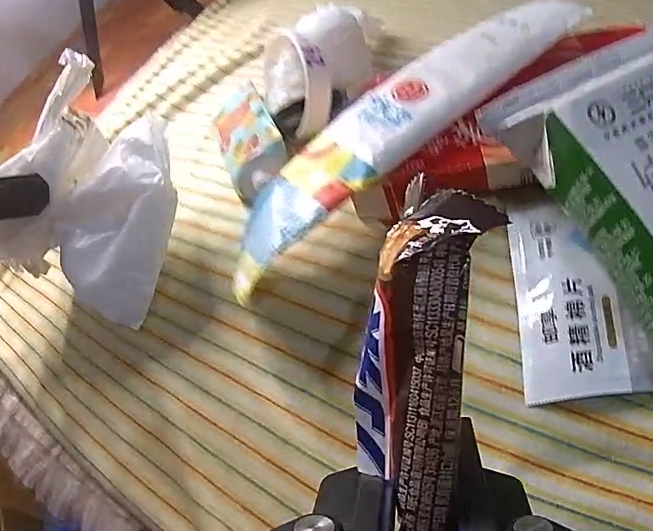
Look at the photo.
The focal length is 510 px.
Input: Please tell me whether the point @ x=425, y=349 or the long tube pack @ x=408, y=116 is farther from the camera.
Output: long tube pack
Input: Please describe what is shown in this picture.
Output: A dark gripper holds an opened snack bar wrapper above a striped cloth on which assorted packages, boxes and crumpled white plastic are scattered.
Input: i need the depth for the surface at x=371, y=243
Give it in m.
Output: 0.198
Input: What's the range from the camera to the surface at x=303, y=161? Give it in m.
Output: 0.198
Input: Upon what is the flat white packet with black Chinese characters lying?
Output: The packet is lying on the striped cloth.
Input: I'm trying to tell which is farther from the camera, the surface at x=494, y=73 or the point @ x=566, y=316.
Output: surface at x=494, y=73
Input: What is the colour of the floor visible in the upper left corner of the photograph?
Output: The floor is reddish-brown.
